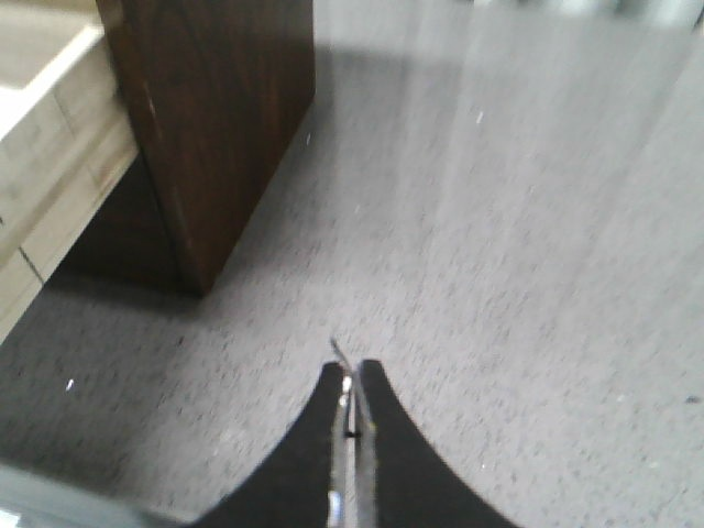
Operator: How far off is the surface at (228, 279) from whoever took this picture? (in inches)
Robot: 14.1
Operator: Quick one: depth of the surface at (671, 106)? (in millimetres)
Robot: 509
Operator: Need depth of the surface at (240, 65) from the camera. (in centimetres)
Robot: 32.8
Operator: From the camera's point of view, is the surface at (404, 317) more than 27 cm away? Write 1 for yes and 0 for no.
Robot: 1
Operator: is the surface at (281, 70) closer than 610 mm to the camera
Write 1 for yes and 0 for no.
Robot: 1
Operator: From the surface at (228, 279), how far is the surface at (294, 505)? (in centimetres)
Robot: 30.2
